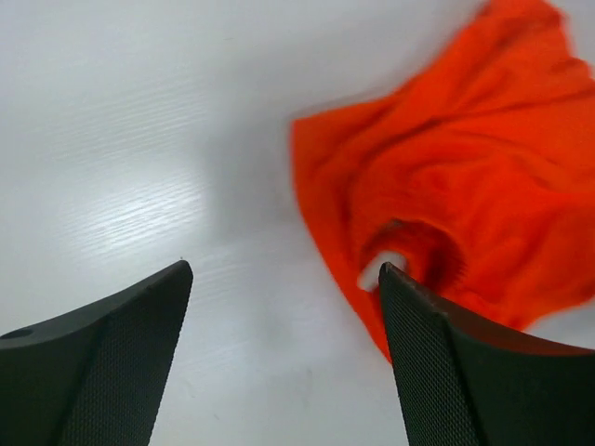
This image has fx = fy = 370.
The direct distance between point <351, 208> and the shorts @ <465, 167> works out to 10 cm.
The straight-line distance between point <293, 359> and point <51, 165> is 25 cm.
Of point <293, 359> and point <351, 208>, the one sitting further away is point <293, 359>.
A straight line from point <209, 369> to point <587, 102> would be 39 cm long.
